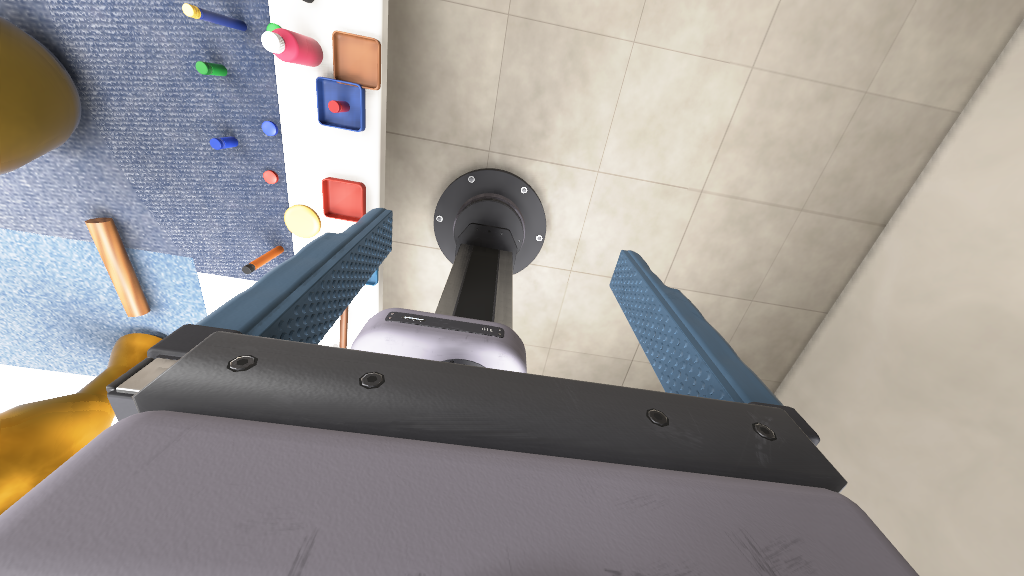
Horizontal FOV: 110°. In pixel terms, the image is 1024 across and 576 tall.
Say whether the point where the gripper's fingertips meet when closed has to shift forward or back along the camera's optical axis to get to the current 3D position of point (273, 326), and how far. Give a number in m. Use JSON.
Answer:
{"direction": "back", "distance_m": 0.110}

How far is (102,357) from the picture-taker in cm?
101.1

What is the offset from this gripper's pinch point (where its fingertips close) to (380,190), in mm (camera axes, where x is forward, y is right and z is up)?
(605, -292, 197)

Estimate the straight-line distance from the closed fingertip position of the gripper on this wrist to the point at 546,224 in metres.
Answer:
1.40

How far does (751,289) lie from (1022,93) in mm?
1015

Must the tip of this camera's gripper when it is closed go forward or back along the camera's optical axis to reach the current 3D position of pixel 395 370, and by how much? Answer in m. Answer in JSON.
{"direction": "back", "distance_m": 0.133}

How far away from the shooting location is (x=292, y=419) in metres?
0.06

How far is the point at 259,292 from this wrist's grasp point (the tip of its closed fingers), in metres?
0.12

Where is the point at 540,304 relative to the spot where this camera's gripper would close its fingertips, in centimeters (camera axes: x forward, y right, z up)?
(155.3, 14.2, -10.2)

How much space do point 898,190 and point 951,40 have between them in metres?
0.53

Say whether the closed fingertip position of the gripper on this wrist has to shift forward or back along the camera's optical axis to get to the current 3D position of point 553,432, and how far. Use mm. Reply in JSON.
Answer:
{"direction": "back", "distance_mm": 140}

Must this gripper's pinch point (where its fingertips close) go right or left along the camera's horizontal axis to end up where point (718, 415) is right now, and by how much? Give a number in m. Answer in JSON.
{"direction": "right", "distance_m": 0.048}

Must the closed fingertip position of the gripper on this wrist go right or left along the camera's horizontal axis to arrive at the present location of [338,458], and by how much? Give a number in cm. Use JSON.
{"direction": "left", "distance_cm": 2.3}

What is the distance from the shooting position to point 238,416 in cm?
6.0

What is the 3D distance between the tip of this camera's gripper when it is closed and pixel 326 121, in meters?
0.72

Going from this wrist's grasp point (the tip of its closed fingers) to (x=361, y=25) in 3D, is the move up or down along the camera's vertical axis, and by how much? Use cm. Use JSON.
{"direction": "up", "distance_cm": 46.2}

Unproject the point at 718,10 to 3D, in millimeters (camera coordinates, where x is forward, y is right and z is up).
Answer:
(1237, 706, 949)

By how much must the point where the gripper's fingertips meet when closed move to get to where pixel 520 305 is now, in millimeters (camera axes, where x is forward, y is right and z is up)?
(1556, 45, -107)

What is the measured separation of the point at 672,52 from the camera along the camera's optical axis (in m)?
1.29

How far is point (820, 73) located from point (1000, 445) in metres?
1.36
